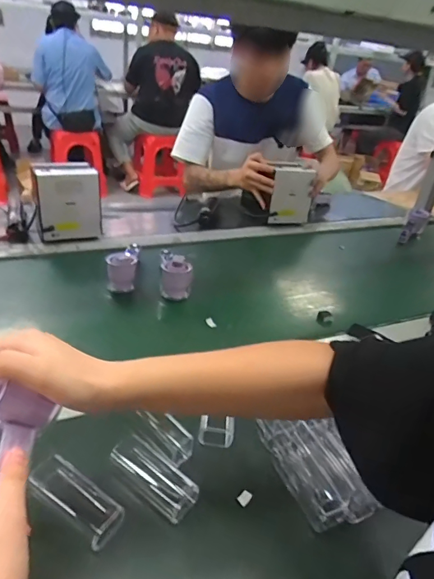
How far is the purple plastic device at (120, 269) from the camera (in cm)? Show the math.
Endpoints: (129, 245), (129, 292)
True span ≈ 8.9 cm
Apparent span = 292 - 245 = 47 px
Focal length ≈ 430 px
Depth = focal length · true span / apparent span = 430 · 8.9 / 47 = 81.4 cm
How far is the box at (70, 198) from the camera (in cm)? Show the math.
Endpoints: (67, 162), (66, 241)
True span ≈ 17.2 cm
Apparent span = √((67 - 66)² + (241 - 162)²) = 79 px
Depth = focal length · true span / apparent span = 430 · 17.2 / 79 = 93.6 cm
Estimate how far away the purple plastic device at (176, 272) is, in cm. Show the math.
Endpoints: (176, 254), (176, 301)
True span ≈ 8.8 cm
Apparent span = 301 - 254 = 47 px
Depth = focal length · true span / apparent span = 430 · 8.8 / 47 = 80.5 cm
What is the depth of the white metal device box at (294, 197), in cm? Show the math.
Endpoints: (294, 163), (284, 225)
True span ≈ 16.4 cm
Apparent span = √((294 - 284)² + (225 - 163)²) = 63 px
Depth = focal length · true span / apparent span = 430 · 16.4 / 63 = 111.9 cm
